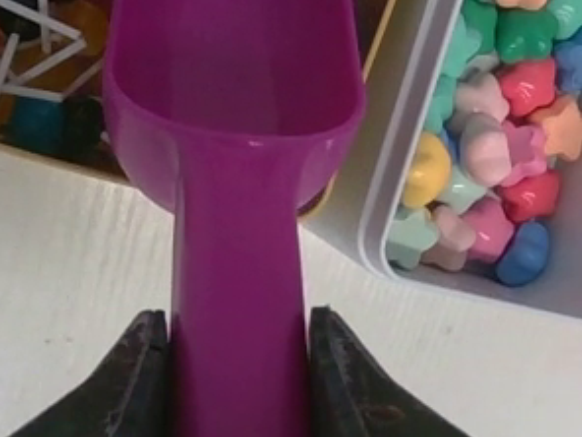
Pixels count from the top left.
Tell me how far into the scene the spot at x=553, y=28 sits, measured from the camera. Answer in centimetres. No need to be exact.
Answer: Around 29 cm.
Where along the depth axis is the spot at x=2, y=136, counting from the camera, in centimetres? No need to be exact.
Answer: Around 24 cm.
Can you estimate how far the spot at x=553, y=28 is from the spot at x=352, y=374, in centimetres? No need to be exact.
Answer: Around 21 cm.
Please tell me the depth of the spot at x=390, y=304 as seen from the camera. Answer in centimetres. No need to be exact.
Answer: Around 31 cm.
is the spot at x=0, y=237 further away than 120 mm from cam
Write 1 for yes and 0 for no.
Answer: 1
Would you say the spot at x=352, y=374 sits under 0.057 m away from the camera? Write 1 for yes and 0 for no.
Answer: 0
